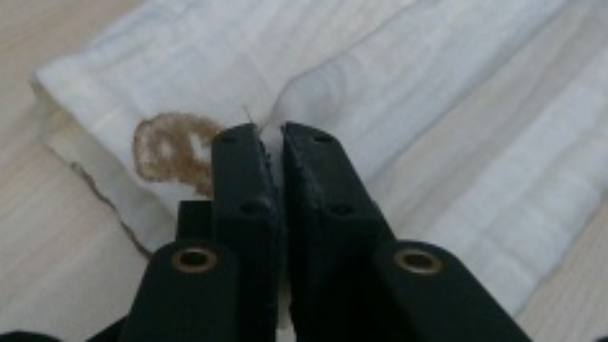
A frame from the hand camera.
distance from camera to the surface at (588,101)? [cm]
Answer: Close to 17.6 cm.
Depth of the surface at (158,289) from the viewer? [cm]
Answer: Depth: 6.7 cm.
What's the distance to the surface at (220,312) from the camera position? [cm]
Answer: 6.4 cm or so.
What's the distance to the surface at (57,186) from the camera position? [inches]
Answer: Looks like 6.0 in.
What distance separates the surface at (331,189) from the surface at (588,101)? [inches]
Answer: Close to 4.8 in.
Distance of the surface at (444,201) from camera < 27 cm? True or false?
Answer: true
